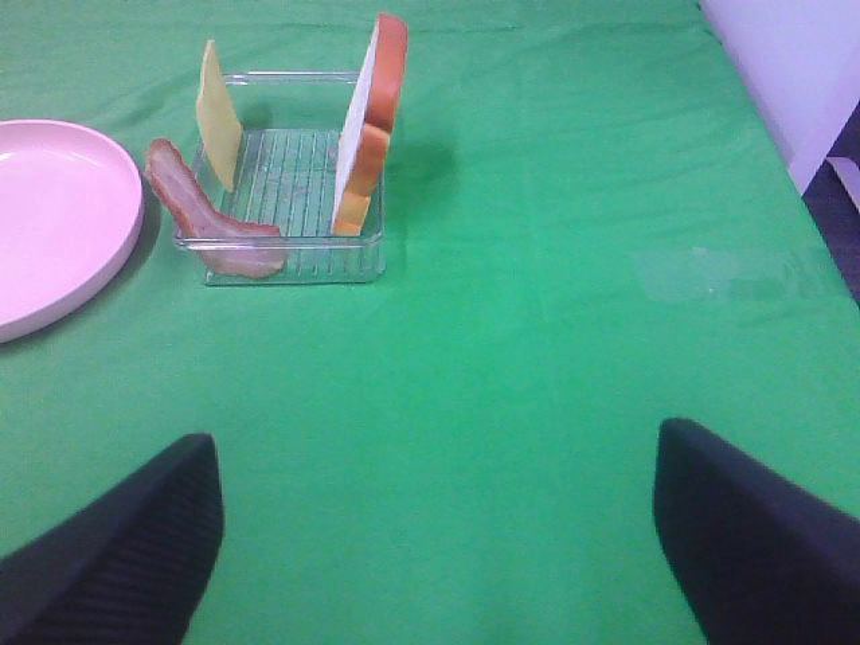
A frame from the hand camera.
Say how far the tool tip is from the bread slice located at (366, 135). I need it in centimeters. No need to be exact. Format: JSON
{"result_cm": 33}
